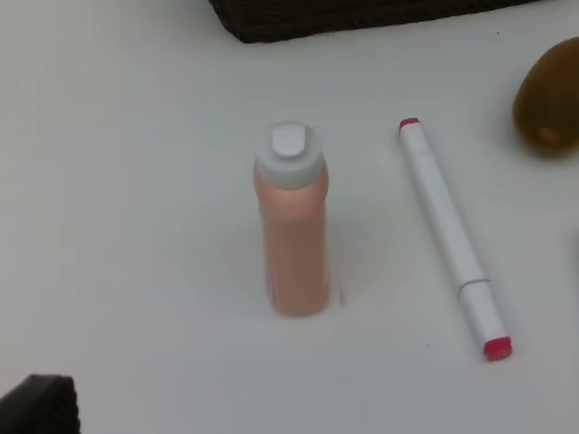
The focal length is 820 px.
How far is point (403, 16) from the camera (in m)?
0.558
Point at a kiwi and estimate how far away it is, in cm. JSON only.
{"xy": [570, 94], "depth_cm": 46.2}
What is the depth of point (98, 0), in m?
0.580
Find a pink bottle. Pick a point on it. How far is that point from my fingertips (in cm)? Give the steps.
Where the fingertips would meet: at (338, 398), depth ≈ 12.4 cm
Pink bottle: at (289, 162), depth ≈ 34.6 cm
Ahead = object depth - fingertip depth = 34.6 - 12.4 = 22.2 cm
Right of the fingertips ≈ -1.5 cm
Down from the fingertips ≈ -4.5 cm
Straight-line distance = sqrt(ahead^2 + right^2 + down^2) = sqrt(22.2^2 + (-1.5)^2 + (-4.5)^2) = 22.7 cm
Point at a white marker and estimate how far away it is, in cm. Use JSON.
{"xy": [461, 259], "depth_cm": 43.4}
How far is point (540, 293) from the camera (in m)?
0.441
